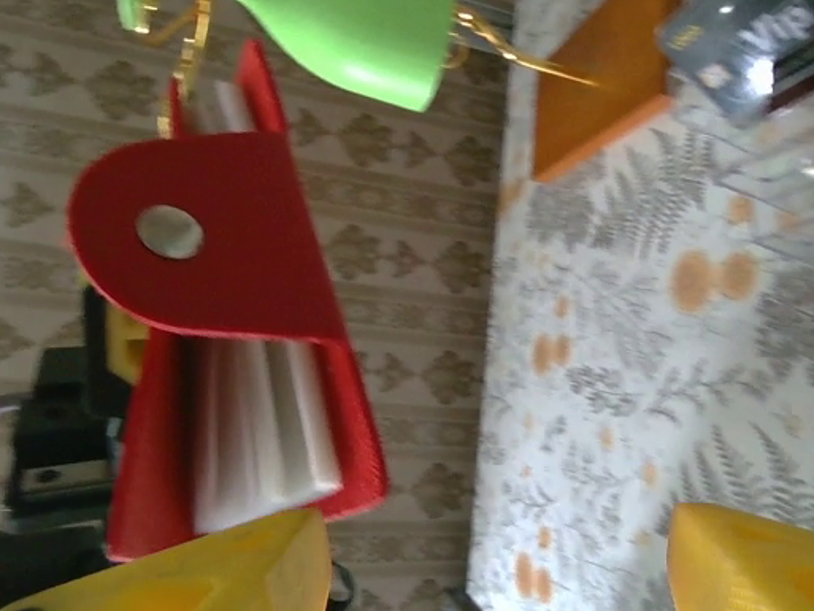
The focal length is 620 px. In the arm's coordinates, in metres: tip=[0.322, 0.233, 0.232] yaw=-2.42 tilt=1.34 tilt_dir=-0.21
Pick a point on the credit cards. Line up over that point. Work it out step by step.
Credit cards: pixel (765, 18)
Spot straight below the gripper: right of the image
Error right in the image: about -0.014 m
Error up in the image: about 0.178 m
Image right, in the arm's axes = (cos(yaw), sin(yaw)) = (cos(-2.42), sin(-2.42)) = (-0.751, -0.661)
Image up, in the arm's axes = (-sin(yaw), cos(yaw)) = (0.661, -0.751)
Move = error right * image right + error up * image up = -0.014 * (-0.751, -0.661) + 0.178 * (0.661, -0.751) = (0.128, -0.124) m
Target = tip + move = (0.322, 0.233) + (0.128, -0.124) = (0.450, 0.109) m
Distance to move = sqrt(0.128^2 + (-0.124)^2) = 0.178 m
Lined up before moving (within 0.02 m)? 0.178 >= 0.02, so no
